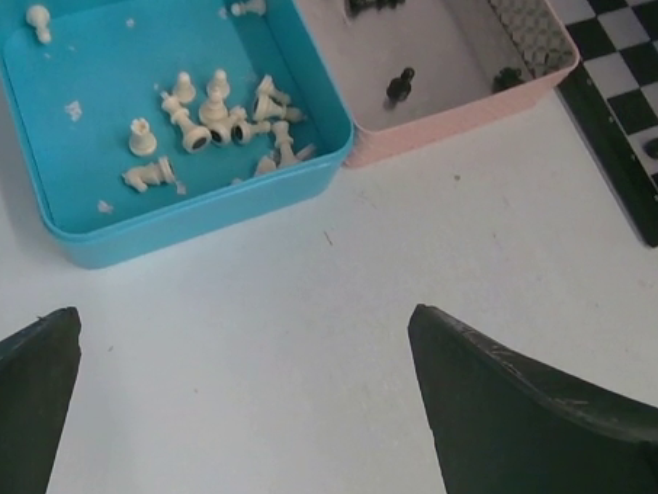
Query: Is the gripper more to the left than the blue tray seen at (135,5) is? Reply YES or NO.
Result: NO
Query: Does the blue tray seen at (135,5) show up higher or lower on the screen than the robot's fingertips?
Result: higher
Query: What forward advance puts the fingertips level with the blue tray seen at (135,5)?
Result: 30.8 cm
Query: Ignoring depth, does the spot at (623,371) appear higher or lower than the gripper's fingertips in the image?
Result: lower
